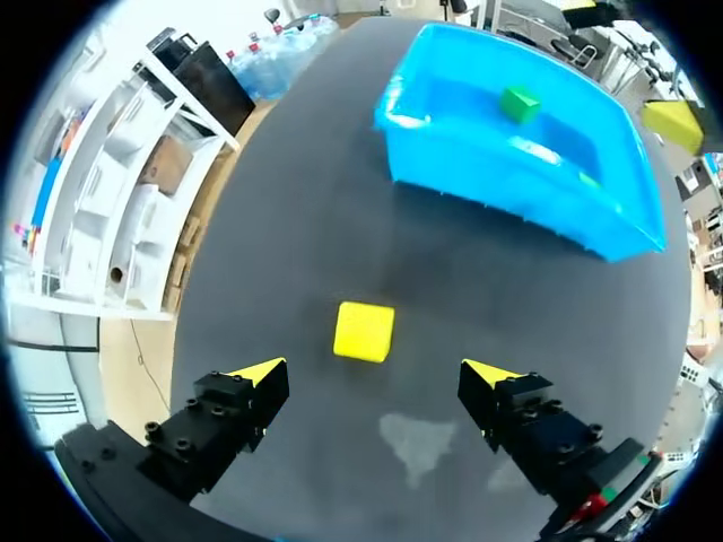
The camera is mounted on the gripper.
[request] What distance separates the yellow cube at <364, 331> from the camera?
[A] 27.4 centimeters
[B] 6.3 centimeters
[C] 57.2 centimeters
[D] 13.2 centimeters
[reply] [D] 13.2 centimeters
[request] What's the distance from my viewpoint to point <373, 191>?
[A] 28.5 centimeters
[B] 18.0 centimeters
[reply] [B] 18.0 centimeters
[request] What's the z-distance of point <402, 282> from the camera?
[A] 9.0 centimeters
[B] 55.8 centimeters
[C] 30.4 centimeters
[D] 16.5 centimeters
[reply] [D] 16.5 centimeters
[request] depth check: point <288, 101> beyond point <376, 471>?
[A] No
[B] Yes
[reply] [B] Yes
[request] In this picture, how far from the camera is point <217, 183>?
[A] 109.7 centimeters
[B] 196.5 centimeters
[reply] [A] 109.7 centimeters
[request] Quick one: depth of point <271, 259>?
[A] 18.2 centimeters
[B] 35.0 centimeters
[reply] [A] 18.2 centimeters
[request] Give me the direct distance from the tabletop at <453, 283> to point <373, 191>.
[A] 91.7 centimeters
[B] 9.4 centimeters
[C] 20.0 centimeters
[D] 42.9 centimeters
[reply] [B] 9.4 centimeters
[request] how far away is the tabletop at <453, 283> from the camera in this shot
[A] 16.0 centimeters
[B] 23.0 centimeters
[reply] [A] 16.0 centimeters
